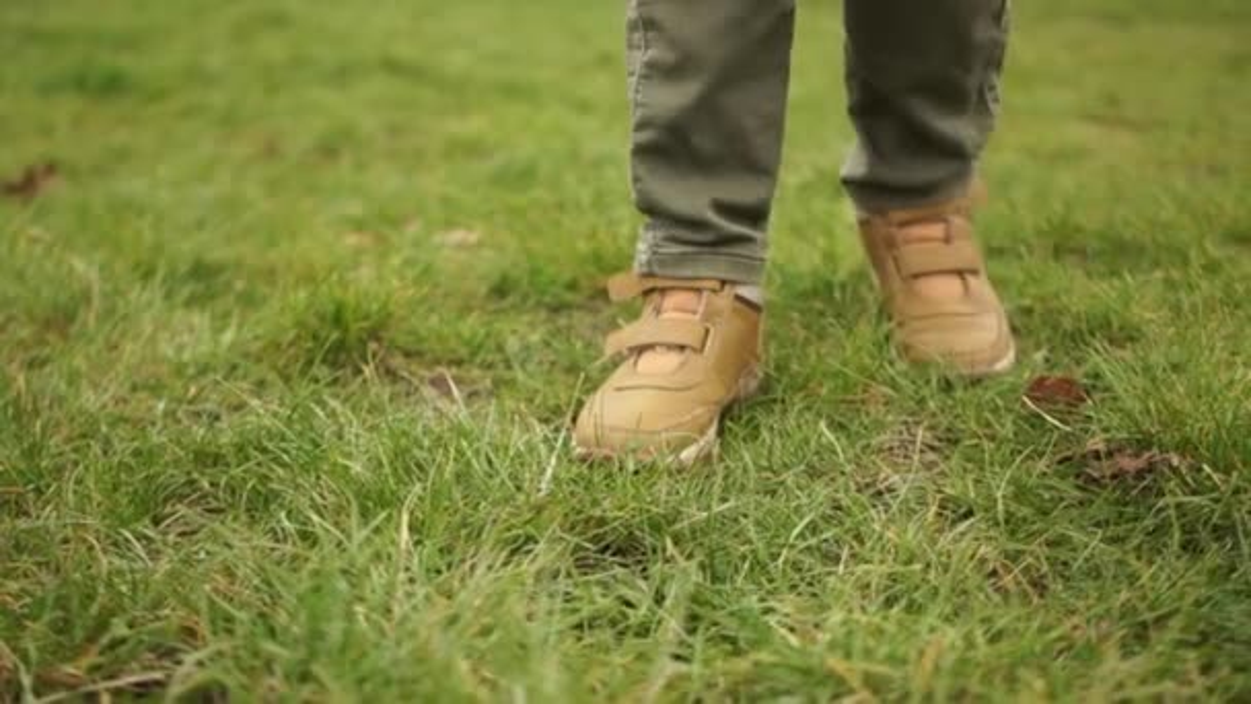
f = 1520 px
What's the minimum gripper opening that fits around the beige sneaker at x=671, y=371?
About 9.5 centimetres
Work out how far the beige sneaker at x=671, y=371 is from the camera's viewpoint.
About 108.3 centimetres
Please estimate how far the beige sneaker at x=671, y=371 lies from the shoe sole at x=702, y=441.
About 6.5 centimetres
